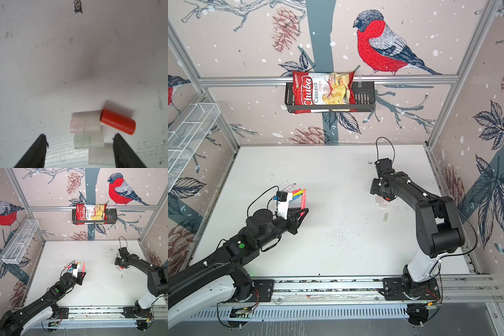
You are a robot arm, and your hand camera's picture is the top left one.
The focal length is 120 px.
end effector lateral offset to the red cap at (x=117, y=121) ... right 4.3 cm
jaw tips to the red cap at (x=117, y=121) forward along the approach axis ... 3.2 cm
